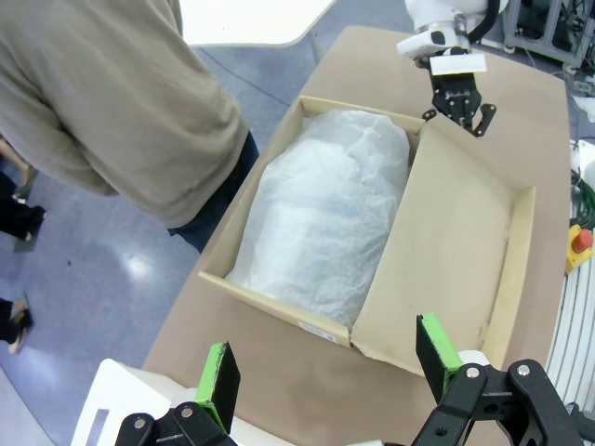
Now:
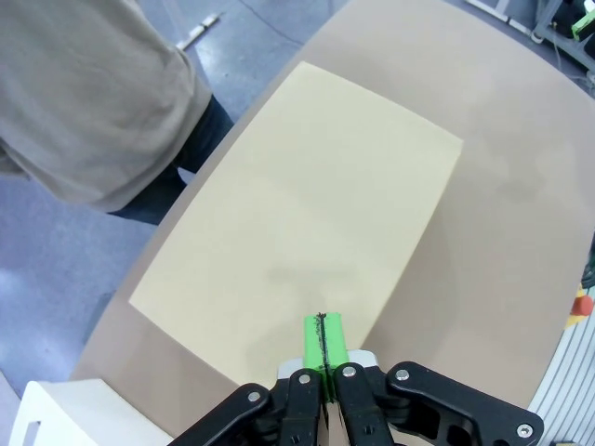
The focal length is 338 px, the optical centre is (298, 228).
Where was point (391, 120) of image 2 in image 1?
[370, 118]
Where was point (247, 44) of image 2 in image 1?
[254, 116]
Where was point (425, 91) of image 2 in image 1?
[399, 104]
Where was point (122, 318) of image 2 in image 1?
[185, 319]
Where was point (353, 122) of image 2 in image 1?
[343, 125]
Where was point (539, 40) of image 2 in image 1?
[511, 50]
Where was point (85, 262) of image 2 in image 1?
[134, 334]
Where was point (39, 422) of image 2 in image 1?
[107, 410]
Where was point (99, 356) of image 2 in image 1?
[165, 357]
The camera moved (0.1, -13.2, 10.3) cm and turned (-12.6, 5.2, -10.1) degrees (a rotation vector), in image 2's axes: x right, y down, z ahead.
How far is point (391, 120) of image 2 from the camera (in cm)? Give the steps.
In image 1: (370, 118)
Lens distortion: too large to triangulate
Depth ~ 34.5 cm
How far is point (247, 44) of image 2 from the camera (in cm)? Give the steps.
In image 1: (254, 116)
Lens distortion: too large to triangulate
Depth ~ 162.7 cm
